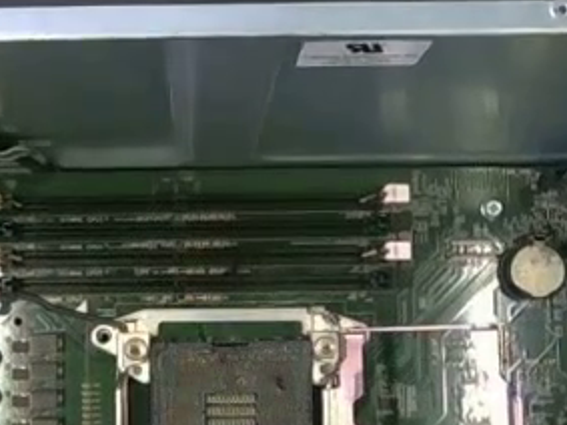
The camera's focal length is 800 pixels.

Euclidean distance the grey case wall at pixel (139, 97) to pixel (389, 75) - 6.8 centimeters
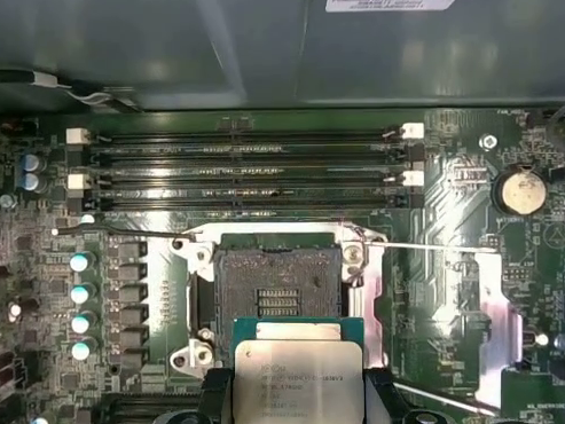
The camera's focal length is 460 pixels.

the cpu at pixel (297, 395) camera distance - 15.0 centimeters
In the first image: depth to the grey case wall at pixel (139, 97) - 22.4 centimeters
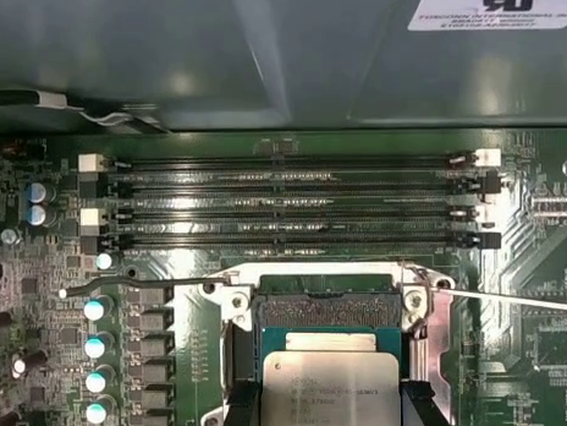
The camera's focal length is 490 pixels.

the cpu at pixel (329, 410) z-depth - 15.0 centimeters
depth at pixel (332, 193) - 19.3 centimeters
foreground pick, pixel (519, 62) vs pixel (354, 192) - pixel (519, 62)
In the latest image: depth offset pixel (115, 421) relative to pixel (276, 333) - 4.4 centimeters
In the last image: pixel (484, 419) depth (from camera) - 19.3 centimeters
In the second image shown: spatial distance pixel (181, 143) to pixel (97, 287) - 7.9 centimeters
